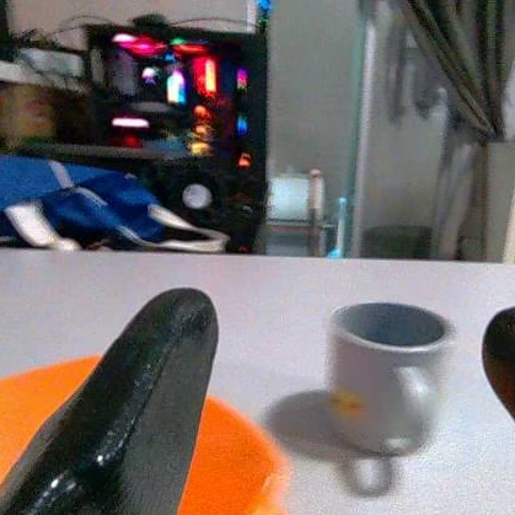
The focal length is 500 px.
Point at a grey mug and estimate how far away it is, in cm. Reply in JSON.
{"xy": [384, 375], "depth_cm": 29.9}
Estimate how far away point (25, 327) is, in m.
0.468
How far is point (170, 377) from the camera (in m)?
0.073
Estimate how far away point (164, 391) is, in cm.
7.0
